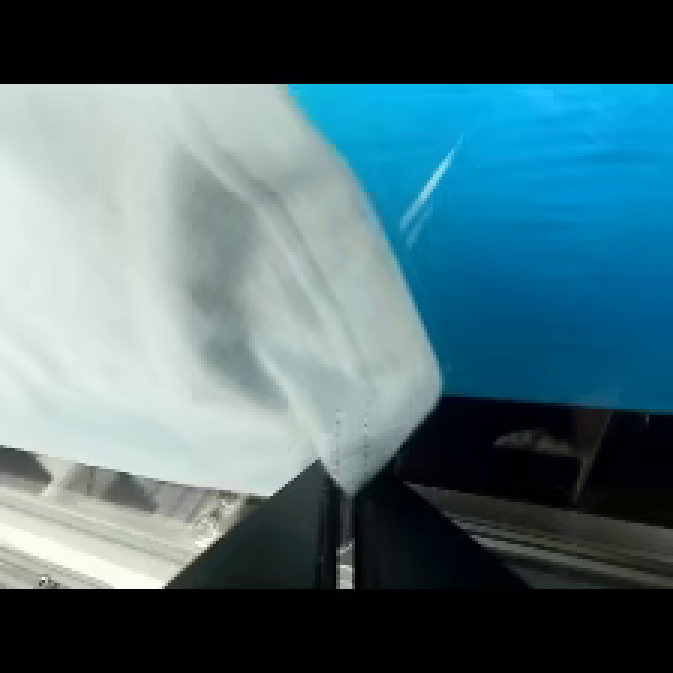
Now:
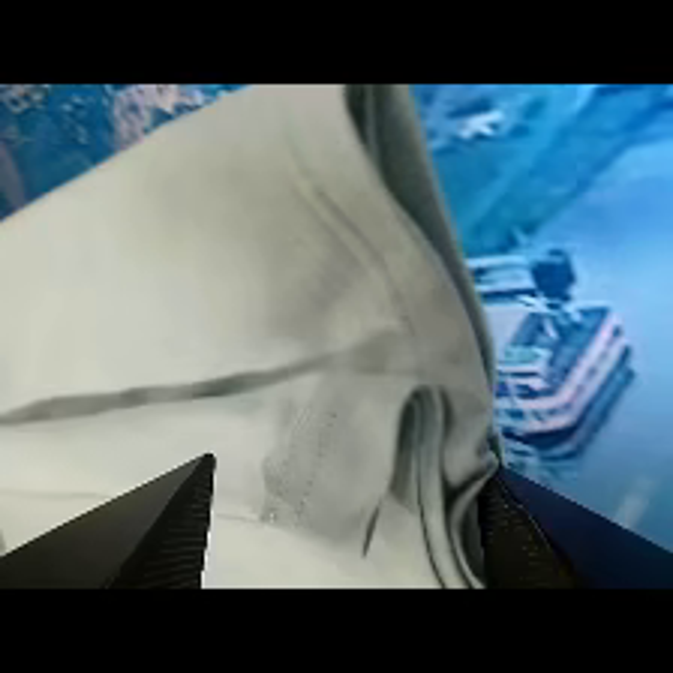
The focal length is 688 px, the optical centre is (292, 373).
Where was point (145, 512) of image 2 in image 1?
on the gripper
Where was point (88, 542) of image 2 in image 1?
on the gripper
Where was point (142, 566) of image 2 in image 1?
on the gripper
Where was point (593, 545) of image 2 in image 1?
on the gripper
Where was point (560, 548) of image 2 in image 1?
on the gripper
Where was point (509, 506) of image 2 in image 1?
on the gripper
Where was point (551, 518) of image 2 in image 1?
on the gripper
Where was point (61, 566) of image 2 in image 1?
on the gripper
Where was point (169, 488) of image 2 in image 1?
on the gripper
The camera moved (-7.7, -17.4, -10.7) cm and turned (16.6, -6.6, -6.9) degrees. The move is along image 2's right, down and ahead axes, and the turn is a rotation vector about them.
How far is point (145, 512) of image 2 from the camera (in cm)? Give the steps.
In image 1: it moves with the camera, so can't triangulate
Depth by eye ≈ 13.1 cm
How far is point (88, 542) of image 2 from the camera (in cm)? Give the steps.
In image 1: it moves with the camera, so can't triangulate
Depth by eye ≈ 11.6 cm
